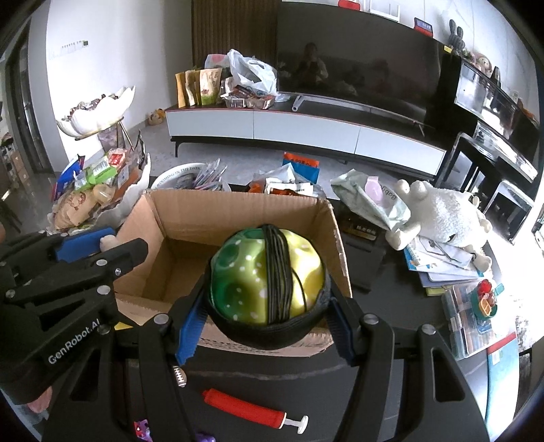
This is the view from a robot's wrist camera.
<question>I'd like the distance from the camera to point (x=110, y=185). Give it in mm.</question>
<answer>That's 305 millimeters.</answer>
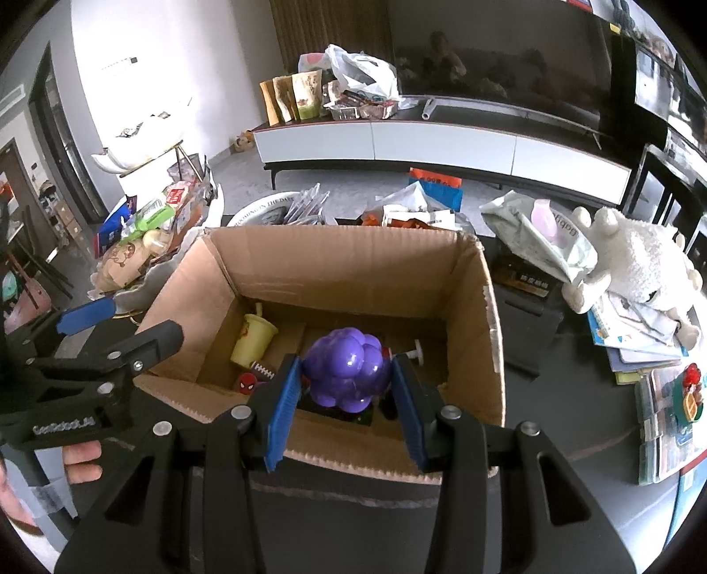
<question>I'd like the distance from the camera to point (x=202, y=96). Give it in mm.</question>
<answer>That's 1810 millimeters.</answer>
